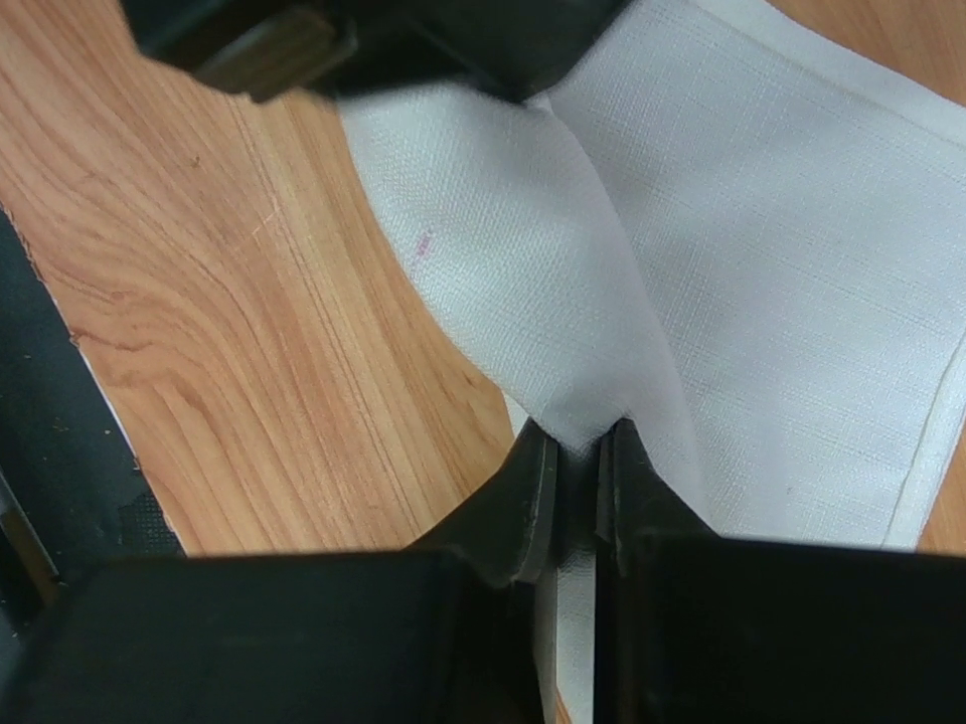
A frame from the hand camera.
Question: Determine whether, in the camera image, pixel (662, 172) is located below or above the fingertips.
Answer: above

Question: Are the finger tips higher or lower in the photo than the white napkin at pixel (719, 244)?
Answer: lower

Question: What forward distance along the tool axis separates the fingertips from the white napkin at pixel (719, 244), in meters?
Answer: 0.043 meters

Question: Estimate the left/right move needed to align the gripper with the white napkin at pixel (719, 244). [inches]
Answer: right: 1.4 inches

